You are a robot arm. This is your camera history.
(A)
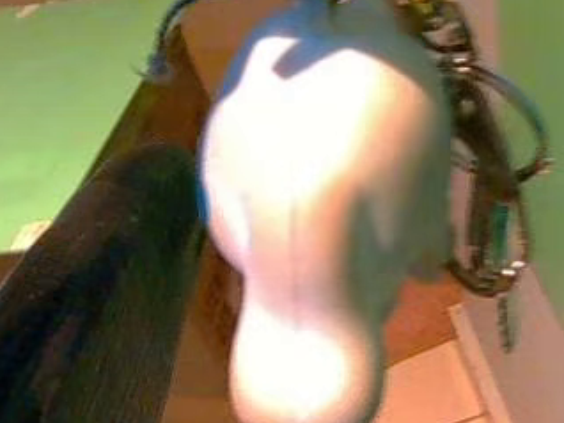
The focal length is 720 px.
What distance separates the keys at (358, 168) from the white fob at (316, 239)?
Straight line: 0.008 metres.

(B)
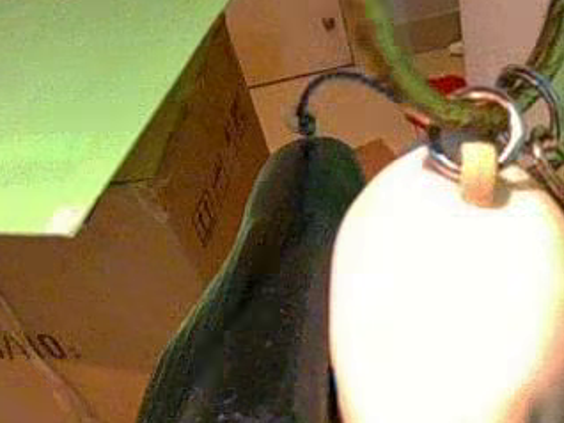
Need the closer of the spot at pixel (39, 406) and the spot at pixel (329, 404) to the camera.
the spot at pixel (329, 404)

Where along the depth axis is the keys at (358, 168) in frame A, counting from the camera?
Close to 0.073 metres.

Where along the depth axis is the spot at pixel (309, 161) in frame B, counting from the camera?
Roughly 0.084 metres from the viewpoint.

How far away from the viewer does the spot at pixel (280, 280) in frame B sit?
Roughly 0.068 metres from the viewpoint.

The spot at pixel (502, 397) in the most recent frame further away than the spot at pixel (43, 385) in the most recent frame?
no

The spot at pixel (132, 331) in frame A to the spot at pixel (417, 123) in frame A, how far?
Approximately 0.037 metres.

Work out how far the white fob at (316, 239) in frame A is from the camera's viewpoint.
About 0.073 metres.

